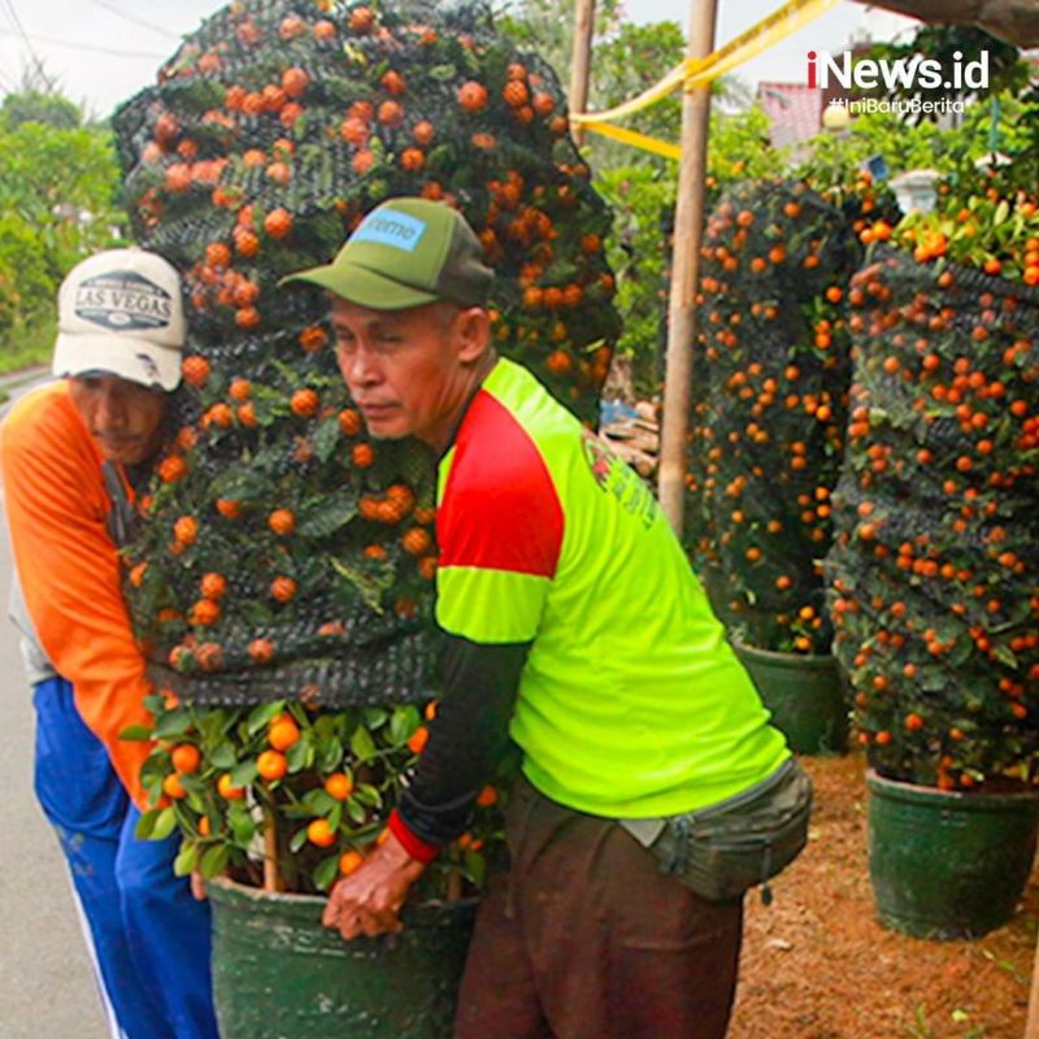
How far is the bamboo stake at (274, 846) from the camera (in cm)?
259.0
